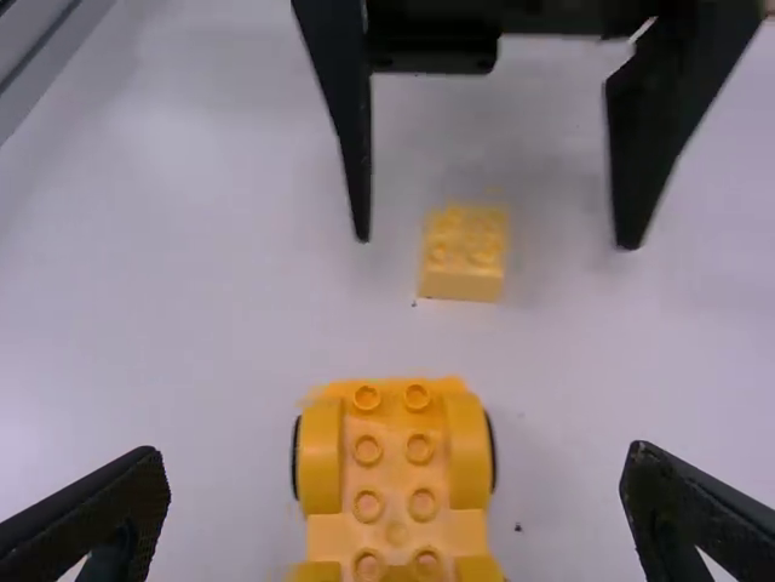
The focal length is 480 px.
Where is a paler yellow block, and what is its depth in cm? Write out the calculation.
Pixel: (466, 237)
Opposite edges: (460, 299), (468, 206)
Size in the image = √((468 - 460)² + (299 - 206)²) = 93 px
Actual size ≈ 4.0 cm
Depth = focal length · actual size / size in the image = 480 · 4.0 / 93 = 20.6 cm
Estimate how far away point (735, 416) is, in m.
0.17
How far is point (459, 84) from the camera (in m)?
0.28
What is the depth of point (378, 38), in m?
0.18
